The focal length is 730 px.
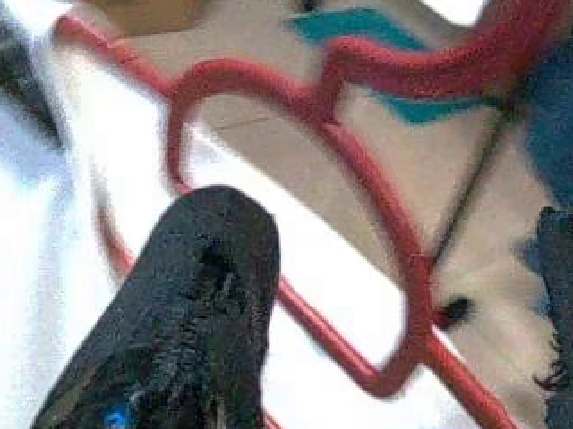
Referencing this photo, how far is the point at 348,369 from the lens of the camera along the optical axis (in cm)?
21.8

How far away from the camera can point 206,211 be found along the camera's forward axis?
8.7 centimetres

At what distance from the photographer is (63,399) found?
67mm

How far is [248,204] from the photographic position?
9.3 cm

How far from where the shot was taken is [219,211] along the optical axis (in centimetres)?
8.7

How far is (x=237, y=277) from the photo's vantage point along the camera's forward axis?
7.6 centimetres

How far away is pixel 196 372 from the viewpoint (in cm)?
6.4

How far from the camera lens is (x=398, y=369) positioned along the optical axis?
0.21 m
